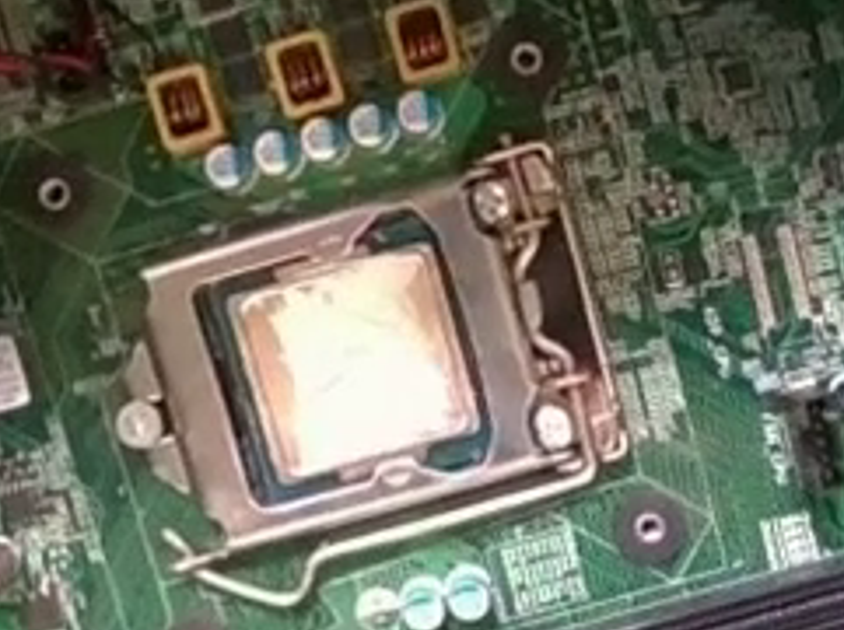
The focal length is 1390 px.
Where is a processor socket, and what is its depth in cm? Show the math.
Location: (358, 379)
Edge pixels: (150, 458), (593, 314)
Span in the image = sqrt((593 - 150)**2 + (458 - 314)**2) = 466 px
Real span ~ 7.2 cm
Depth = focal length * real span / span in the image = 1390 * 7.2 / 466 = 21.5 cm
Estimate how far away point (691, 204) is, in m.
0.213
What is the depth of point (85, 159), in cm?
21.1
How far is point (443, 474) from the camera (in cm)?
21.5
